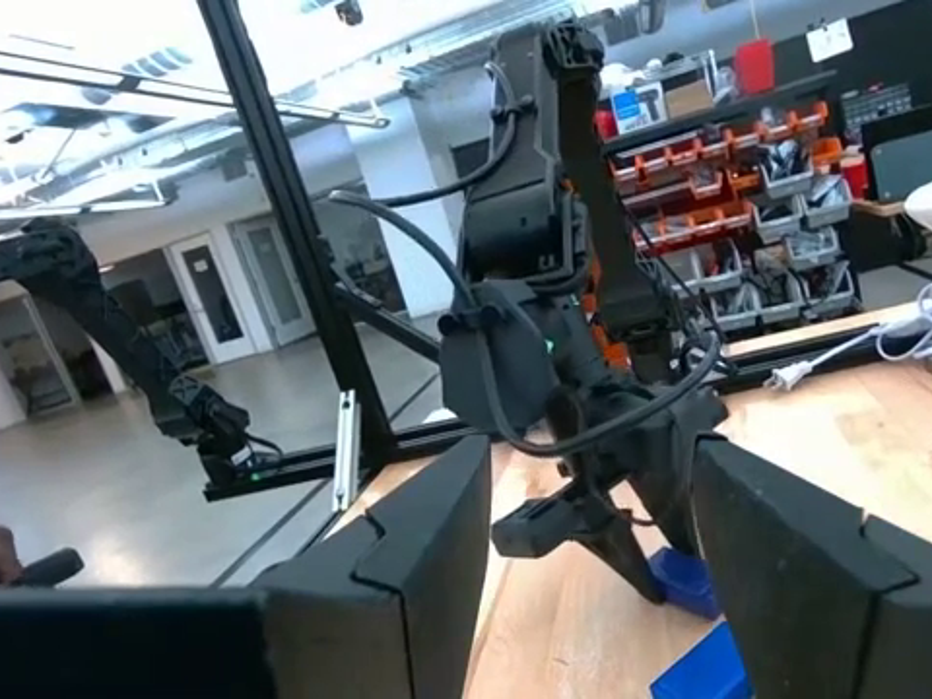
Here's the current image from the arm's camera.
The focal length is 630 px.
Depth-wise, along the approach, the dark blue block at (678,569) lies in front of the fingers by 231 mm.
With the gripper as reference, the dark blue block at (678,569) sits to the right.
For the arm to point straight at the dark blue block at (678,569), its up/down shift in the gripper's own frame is 213 mm down.
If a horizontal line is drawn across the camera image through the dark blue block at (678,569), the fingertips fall above it.
